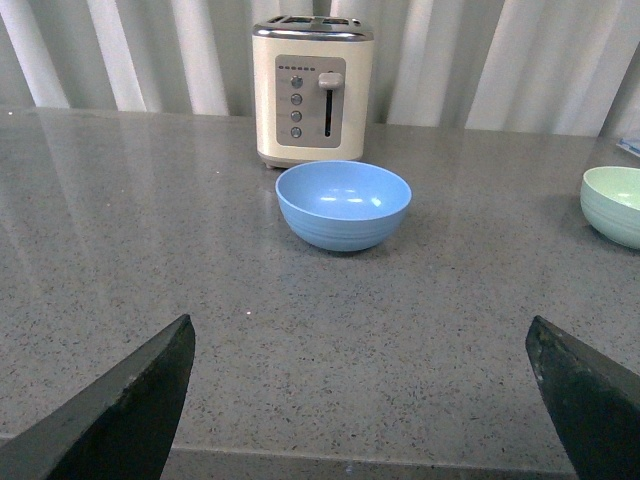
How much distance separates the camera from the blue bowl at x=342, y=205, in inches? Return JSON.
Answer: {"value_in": 17.6}
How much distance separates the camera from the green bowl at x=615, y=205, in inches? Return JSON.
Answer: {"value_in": 15.3}
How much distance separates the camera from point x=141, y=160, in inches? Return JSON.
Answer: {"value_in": 23.1}
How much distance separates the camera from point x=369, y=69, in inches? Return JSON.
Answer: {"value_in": 19.1}
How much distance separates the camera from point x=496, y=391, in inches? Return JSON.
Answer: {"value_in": 10.3}
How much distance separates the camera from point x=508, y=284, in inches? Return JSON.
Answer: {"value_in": 14.2}
